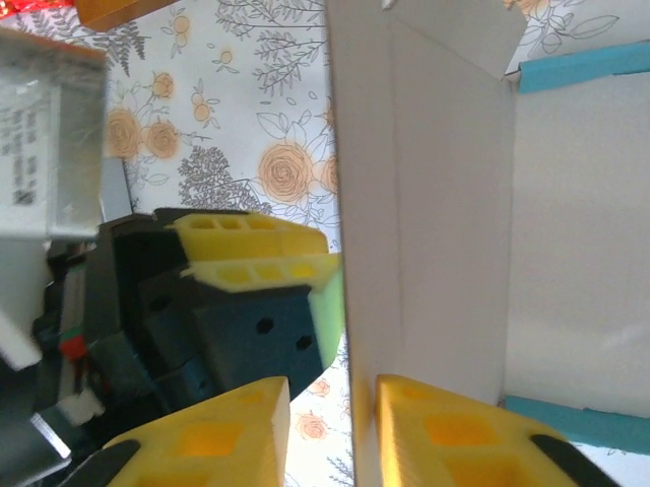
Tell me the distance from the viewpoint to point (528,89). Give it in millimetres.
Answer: Around 210 millimetres.
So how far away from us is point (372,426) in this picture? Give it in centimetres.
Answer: Roughly 9.7 centimetres.
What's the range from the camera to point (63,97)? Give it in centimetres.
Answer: Depth: 8.4 centimetres.
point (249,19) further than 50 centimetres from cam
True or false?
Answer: false
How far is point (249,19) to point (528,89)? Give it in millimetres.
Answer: They're about 179 millimetres apart.
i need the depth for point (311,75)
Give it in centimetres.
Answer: Close to 25.4 centimetres.
